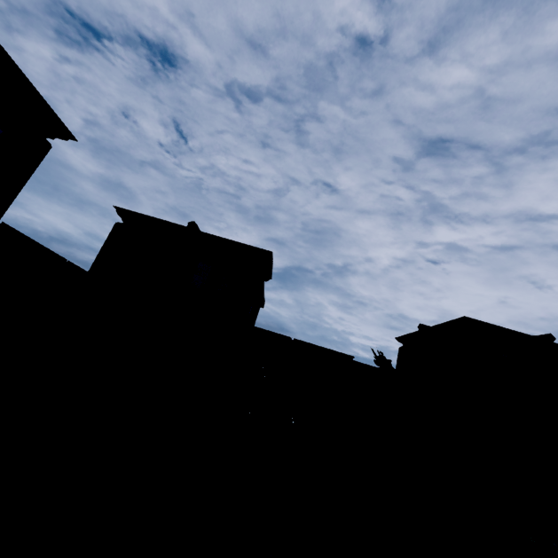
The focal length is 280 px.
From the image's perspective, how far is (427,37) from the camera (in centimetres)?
7944

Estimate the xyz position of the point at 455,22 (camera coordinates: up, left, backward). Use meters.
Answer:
(69.26, -47.57, -77.03)

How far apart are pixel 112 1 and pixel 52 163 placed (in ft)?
149

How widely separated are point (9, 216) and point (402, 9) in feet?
396

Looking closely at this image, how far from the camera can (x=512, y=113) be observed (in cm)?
7860

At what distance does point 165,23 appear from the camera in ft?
260

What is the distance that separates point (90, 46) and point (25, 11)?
14.1m

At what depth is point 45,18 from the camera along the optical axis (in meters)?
72.4

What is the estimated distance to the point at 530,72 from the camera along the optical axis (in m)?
75.3

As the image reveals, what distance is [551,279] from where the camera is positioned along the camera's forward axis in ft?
254

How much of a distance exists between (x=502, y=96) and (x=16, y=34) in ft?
420

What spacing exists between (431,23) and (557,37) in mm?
30308

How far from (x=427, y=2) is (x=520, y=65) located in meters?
30.0

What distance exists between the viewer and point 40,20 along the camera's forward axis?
2841 inches

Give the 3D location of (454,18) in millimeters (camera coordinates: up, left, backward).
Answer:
(70224, -47174, -76779)

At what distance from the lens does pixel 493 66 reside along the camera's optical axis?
254 feet

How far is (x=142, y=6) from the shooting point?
7707cm

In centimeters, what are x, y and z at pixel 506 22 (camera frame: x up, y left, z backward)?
(6649, -5877, -7398)
